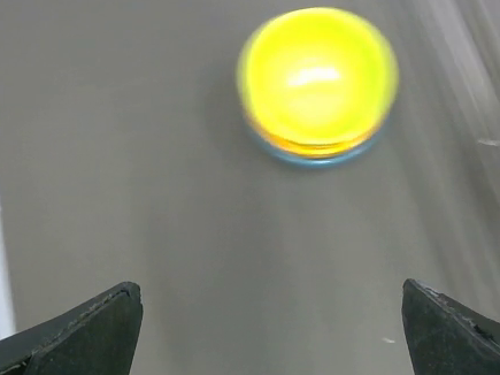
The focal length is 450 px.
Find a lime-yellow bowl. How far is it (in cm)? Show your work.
Pixel: (318, 70)
Opposite edges: (300, 9), (336, 153)
Size in pixels = sqrt((336 - 300)^2 + (153 - 9)^2) = 148 px
Actual size ≈ 11.5 cm
Distance = focal length * actual size / size in pixels = 450 * 11.5 / 148 = 35.0 cm
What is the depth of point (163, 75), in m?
0.439
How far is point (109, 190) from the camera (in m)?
0.418
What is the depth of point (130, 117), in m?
0.432
